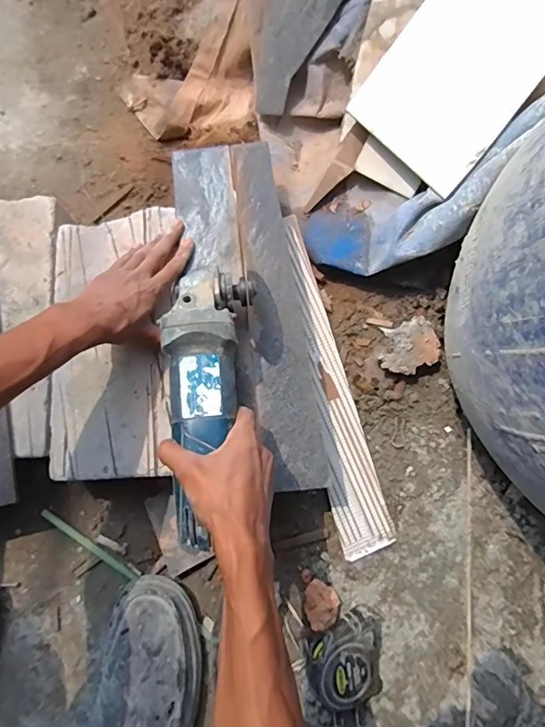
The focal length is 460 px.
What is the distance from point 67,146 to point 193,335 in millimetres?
418

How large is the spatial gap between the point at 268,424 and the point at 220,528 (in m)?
0.146

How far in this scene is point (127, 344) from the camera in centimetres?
50.4

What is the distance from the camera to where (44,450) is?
49.5cm

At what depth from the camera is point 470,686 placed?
1.664 feet

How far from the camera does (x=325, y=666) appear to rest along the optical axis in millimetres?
477

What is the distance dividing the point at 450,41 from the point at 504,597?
594 millimetres

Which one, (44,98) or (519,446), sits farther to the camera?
(44,98)

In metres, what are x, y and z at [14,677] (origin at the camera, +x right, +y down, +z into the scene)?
(-0.274, 0.328, 0.510)

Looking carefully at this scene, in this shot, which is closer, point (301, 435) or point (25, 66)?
point (301, 435)

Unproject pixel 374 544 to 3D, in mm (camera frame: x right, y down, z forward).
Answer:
(111, 197, 540)

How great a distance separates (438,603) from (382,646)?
0.247 ft

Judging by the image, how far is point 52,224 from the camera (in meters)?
0.525

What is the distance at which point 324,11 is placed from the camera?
51.1 cm

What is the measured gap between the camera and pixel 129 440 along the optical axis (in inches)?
19.42

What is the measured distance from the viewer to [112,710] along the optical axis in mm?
455

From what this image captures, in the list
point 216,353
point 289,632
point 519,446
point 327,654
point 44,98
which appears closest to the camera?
point 519,446

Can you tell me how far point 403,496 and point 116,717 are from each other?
1.154ft

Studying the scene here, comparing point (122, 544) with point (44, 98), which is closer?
point (122, 544)

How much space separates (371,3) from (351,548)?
2.043 ft

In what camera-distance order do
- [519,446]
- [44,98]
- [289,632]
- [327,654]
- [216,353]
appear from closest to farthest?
[519,446]
[216,353]
[327,654]
[289,632]
[44,98]

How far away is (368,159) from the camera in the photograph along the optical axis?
54.3 centimetres

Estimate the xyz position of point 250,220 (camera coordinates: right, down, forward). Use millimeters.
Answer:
(-26, -166, 515)
